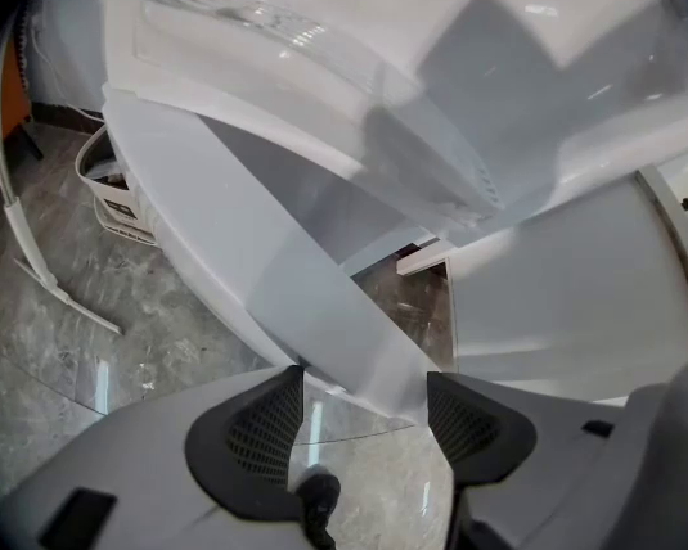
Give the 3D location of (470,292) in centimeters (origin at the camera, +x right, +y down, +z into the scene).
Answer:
(33.8, 4.5, 45.6)

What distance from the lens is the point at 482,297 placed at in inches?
16.50

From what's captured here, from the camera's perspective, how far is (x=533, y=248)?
33.0 centimetres

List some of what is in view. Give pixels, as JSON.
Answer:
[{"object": "basket", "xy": [117, 199]}, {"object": "door", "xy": [278, 282]}]

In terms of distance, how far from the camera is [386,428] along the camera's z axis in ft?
1.56

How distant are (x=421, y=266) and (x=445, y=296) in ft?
1.04

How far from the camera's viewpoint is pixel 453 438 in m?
0.06

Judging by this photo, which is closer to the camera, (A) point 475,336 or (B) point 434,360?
(A) point 475,336

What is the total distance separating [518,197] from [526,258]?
383mm

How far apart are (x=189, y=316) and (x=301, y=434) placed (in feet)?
1.18

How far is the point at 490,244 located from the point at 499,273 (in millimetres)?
87

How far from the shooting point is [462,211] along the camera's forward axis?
11.3 centimetres

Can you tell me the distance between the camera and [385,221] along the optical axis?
0.23 m

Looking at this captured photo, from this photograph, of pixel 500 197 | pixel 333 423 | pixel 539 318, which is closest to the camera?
pixel 500 197

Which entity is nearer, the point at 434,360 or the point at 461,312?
the point at 461,312

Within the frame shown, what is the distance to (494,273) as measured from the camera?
1.334 ft

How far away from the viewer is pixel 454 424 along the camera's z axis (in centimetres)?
5.8

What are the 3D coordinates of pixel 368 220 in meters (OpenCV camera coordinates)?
(0.034, -0.078, 0.268)
